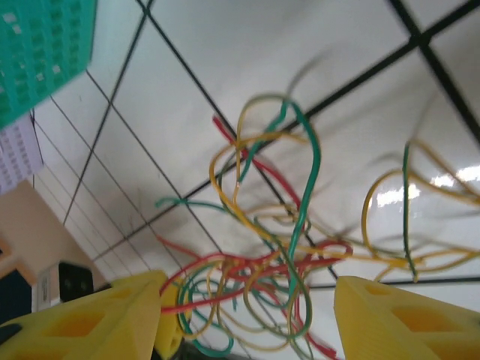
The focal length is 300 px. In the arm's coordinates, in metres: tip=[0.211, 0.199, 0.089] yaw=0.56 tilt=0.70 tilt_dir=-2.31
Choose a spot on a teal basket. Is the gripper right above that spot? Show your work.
Teal basket: pixel (46, 34)
Spot straight below the gripper: (347, 177)
Error right in the image ≈ -0.166 m
Error up in the image ≈ 0.056 m
Image right, in the arm's axes = (cos(yaw), sin(yaw)) = (cos(0.56), sin(0.56)) = (0.847, 0.531)
Image up, in the arm's axes = (-sin(yaw), cos(yaw)) = (-0.531, 0.847)
Move = error right × image right + error up × image up = -0.166 × (0.847, 0.531) + 0.056 × (-0.531, 0.847) = (-0.170, -0.041) m
Goal = tip + move = (0.211, 0.199) + (-0.170, -0.041) = (0.041, 0.158) m
Length of the move = √((-0.170)² + (-0.041)²) = 0.175 m
Lined up (within 0.02 m)? 0.175 ≥ 0.02, so no
